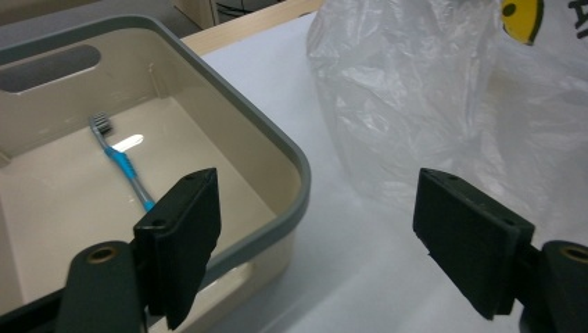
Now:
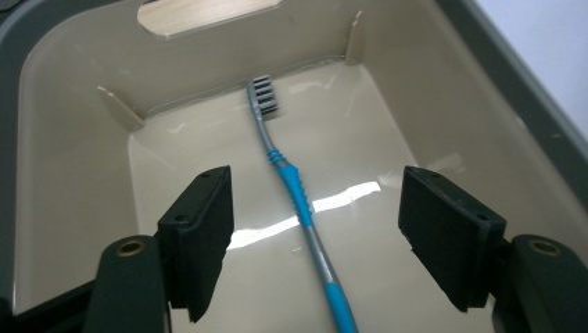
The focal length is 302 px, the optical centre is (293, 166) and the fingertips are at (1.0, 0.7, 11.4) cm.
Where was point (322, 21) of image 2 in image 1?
[130, 73]
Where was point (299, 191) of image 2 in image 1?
[126, 164]
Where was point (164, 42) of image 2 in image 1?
[16, 98]
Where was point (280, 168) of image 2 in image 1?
[113, 156]
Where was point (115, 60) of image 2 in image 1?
out of view
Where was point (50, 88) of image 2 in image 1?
out of view
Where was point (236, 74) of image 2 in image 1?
[81, 115]
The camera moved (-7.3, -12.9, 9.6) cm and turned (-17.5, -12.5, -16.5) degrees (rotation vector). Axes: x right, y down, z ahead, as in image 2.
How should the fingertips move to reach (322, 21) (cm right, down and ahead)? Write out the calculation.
Match in image 1: (130, 73)
Lens distortion: small
Corrected for the turn = (130, 73) rotated by (17.5, 12.5, 16.5) degrees = (235, -67)
Parallax in y = -67 - 21 = -88 px
Pixels from centre = -67 - 166 = -233 px
Depth = (focal length × move down - pixels from centre × move ahead) / parallax = (302 × (-12.9) - (-233) × 9.6) / (-88) = (-3895.8 - (-2236.8)) / (-88) = -1659 / (-88) = 18.9 cm
Right of the camera = (x - centre x) × depth / focal length = (322 - 293) × 18.9 / 302 = 1.8 cm
Down from the camera = (y - centre y) × depth / focal length = (21 - 166) × 18.9 / 302 = -9.1 cm
From the fingertips = (right, down, depth) - fingertips = (1.8, -9.1, 18.9) - (1.0, 0.7, 11.4) = (0.8, -9.8, 7.5) cm
Between the fingers? no
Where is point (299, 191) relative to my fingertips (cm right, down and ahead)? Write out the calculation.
Match in image 1: (126, 164)
Lens distortion: small
Corrected for the turn = (126, 164) rotated by (17.5, 12.5, 16.5) degrees = (215, 36)
Parallax in y = 36 - 191 = -155 px
Pixels from centre = 36 - 166 = -130 px
Depth = (focal length × move down - pixels from centre × move ahead) / parallax = (302 × (-12.9) - (-130) × 9.6) / (-155) = (-3895.8 - (-1248)) / (-155) = -2647.8 / (-155) = 17.1 cm
Right of the camera = (x - centre x) × depth / focal length = (299 - 293) × 17.1 / 302 = 0.3 cm
Down from the camera = (y - centre y) × depth / focal length = (191 - 166) × 17.1 / 302 = 1.4 cm
From the fingertips = (right, down, depth) - fingertips = (0.3, 1.4, 17.1) - (1.0, 0.7, 11.4) = (-0.7, 0.7, 5.7) cm
Between the fingers? no
